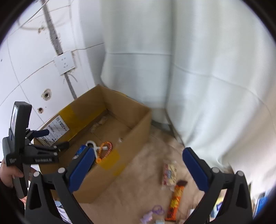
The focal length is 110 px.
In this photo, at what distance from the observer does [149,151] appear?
360mm

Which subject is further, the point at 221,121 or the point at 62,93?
the point at 62,93

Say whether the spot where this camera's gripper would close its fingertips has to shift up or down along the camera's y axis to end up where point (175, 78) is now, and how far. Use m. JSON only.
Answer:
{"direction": "up", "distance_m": 0.114}

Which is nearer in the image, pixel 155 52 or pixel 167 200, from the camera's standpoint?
pixel 155 52

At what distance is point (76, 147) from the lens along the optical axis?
0.368 m

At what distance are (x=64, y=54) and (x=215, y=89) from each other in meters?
0.530

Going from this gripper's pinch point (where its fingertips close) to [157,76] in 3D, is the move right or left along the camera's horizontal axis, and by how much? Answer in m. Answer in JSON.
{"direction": "right", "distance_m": 0.043}

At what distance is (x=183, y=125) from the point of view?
26.7 cm

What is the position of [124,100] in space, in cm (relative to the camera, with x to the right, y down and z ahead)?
(-4.1, -4.9, 32.3)

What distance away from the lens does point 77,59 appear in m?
0.373

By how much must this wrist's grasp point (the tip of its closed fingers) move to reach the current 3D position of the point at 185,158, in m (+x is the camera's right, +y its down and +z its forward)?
(0.047, 0.006, -0.035)

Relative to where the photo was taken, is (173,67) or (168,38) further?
(173,67)

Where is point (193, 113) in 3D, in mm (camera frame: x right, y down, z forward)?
(133, -8, 231)

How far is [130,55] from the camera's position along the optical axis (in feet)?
0.656

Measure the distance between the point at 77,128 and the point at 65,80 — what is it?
23.6cm

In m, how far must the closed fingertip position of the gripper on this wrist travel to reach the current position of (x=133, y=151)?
0.191

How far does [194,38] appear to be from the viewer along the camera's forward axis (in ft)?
0.381

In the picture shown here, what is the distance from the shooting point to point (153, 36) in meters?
0.155

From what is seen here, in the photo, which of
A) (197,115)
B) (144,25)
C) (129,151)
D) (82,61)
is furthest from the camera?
(82,61)

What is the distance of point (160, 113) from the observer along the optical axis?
33.6 centimetres

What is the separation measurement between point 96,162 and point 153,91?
0.294 metres

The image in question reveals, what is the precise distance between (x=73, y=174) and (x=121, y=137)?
337mm

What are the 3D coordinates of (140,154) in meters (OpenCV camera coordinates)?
(0.009, 0.131, 0.355)

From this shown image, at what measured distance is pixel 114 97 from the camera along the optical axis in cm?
35.4

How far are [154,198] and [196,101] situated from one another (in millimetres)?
294

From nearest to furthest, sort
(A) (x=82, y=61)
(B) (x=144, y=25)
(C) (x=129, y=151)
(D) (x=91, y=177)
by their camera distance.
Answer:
(B) (x=144, y=25) < (D) (x=91, y=177) < (C) (x=129, y=151) < (A) (x=82, y=61)

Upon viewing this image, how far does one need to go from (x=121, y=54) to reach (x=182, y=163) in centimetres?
37.2
